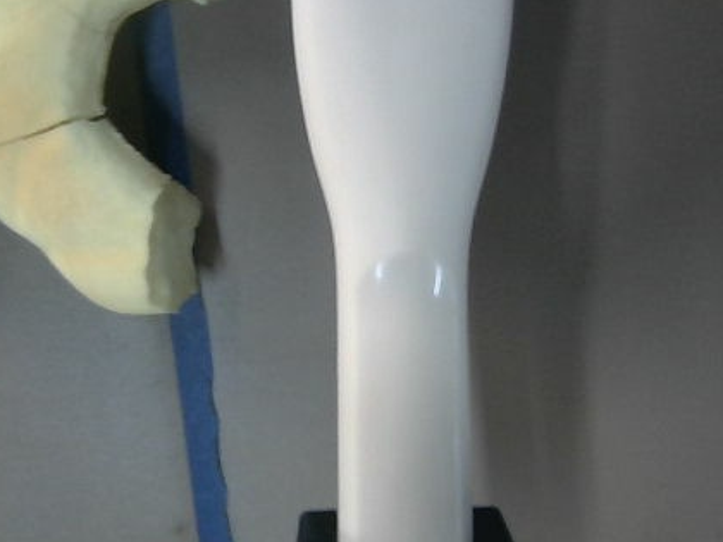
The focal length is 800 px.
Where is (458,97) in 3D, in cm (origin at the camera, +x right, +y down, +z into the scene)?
(1.6, -2.9, 13.5)

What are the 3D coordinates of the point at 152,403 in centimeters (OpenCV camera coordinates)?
(-5.5, 3.5, 21.0)

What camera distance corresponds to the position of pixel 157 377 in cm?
20.9

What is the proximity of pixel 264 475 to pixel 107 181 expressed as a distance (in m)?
0.090

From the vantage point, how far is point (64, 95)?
0.167 m

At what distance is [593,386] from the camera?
0.206m

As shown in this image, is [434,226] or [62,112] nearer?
[434,226]

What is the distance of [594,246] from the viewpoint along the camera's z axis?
19.8 cm

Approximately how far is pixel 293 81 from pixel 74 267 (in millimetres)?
67

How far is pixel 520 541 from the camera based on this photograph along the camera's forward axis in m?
0.216

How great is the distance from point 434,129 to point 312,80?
0.075 feet

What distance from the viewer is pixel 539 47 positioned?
188 millimetres

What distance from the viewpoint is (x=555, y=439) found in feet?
0.687

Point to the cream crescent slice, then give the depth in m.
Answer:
[71, 150], 0.169 m

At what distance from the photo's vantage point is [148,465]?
214mm

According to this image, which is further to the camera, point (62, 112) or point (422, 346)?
point (62, 112)

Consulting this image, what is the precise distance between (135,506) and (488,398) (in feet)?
0.329

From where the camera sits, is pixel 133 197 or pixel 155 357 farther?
pixel 155 357
